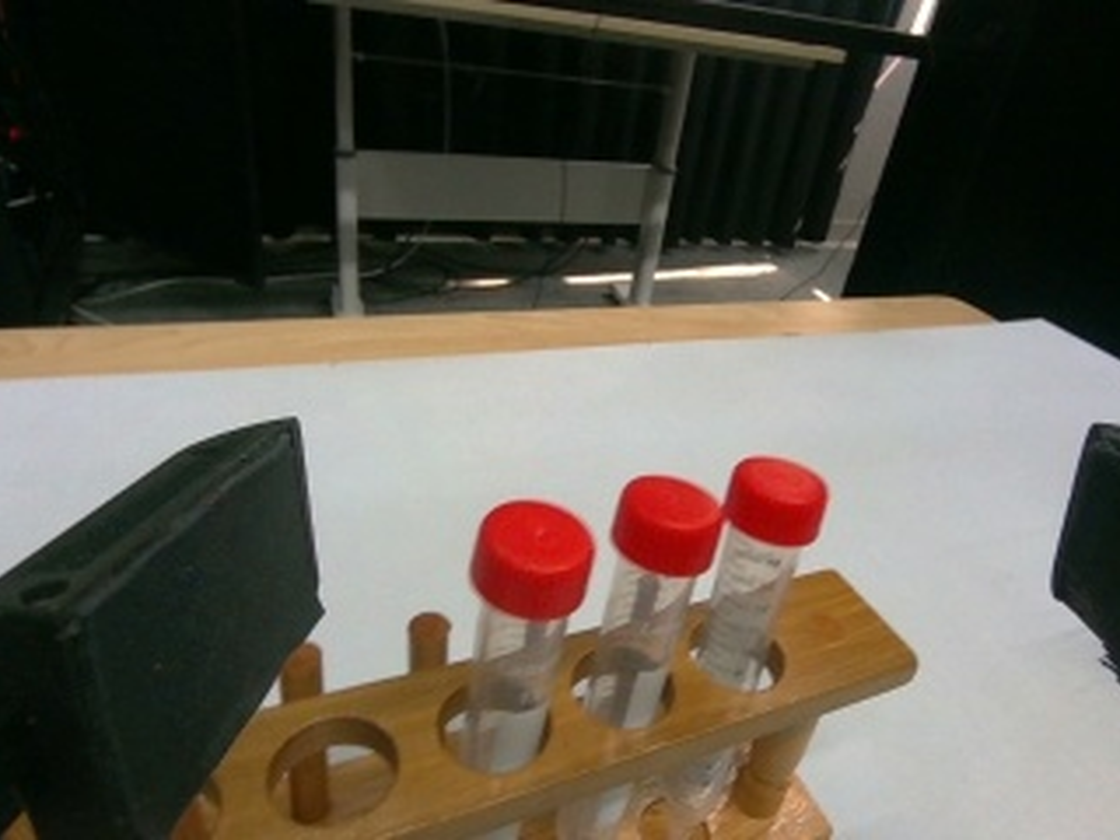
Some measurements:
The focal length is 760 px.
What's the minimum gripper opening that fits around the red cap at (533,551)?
1.9 cm
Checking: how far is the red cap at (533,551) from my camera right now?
12.8 cm
